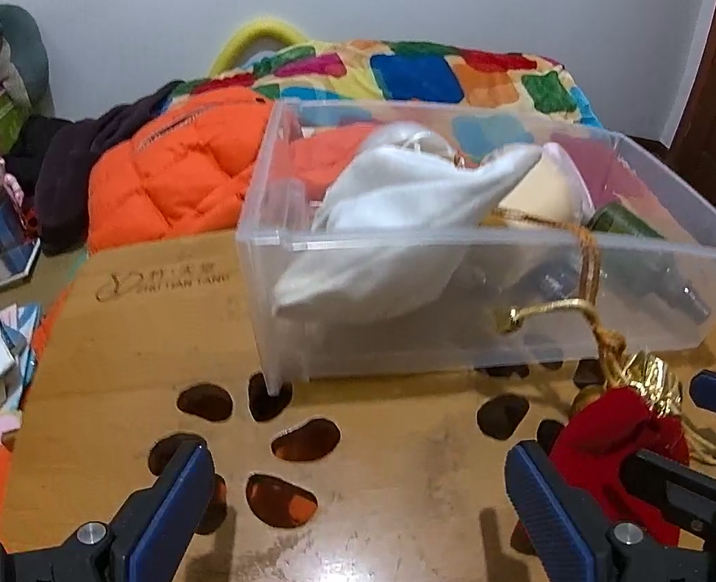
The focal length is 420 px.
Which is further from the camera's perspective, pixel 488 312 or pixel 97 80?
pixel 97 80

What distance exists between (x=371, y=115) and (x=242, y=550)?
239 millimetres

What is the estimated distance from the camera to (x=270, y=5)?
4.194 feet

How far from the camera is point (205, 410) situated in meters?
0.17

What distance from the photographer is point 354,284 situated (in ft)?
0.45

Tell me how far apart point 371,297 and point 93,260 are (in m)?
0.21

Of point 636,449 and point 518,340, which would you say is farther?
point 518,340

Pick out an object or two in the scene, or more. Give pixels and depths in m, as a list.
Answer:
- table [395, 576]: 0.116 m
- orange jacket [181, 165]: 0.327 m
- white cloth [395, 214]: 0.144 m

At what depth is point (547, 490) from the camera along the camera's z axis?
0.08m

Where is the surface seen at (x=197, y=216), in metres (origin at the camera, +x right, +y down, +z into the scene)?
(-0.125, -0.061, 0.312)

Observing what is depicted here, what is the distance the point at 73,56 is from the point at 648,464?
74.66 inches

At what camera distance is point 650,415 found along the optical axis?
13.0 cm

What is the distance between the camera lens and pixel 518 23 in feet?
4.74

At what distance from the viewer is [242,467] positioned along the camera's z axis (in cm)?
14.6

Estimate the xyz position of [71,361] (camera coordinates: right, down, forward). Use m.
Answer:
(-0.149, 0.033, 0.181)

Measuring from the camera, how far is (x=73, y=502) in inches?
4.96

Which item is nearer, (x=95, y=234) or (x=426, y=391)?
(x=426, y=391)

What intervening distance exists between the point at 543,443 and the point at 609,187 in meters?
0.23
